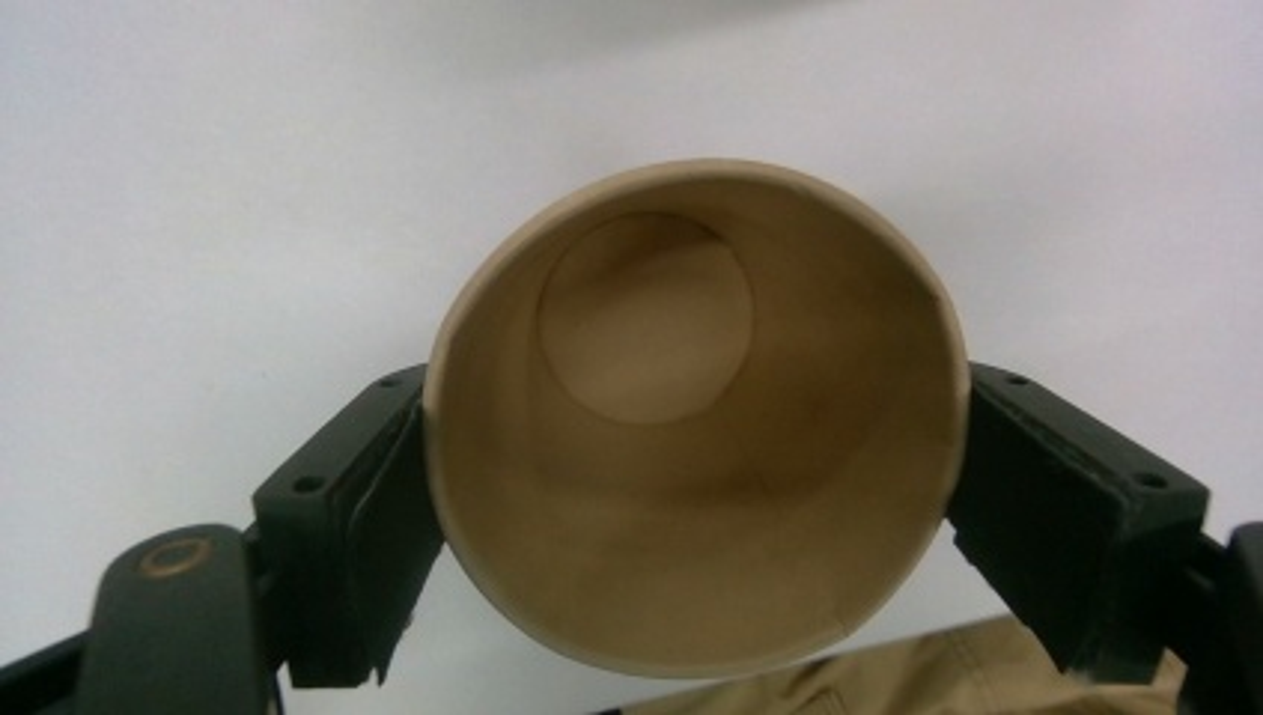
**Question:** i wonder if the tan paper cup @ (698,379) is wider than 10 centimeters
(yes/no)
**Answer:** No

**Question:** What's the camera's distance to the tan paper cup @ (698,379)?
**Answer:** 16.6 centimeters

